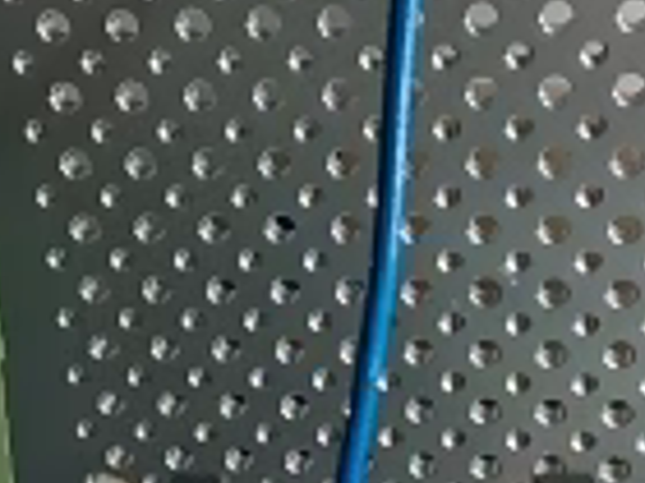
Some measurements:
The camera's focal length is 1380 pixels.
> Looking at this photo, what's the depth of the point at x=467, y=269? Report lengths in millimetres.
It's roughly 408 mm from the lens.
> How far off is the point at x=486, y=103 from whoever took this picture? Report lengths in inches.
That's 15.4 in.
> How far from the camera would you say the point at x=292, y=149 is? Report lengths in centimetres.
40.2 cm or so.
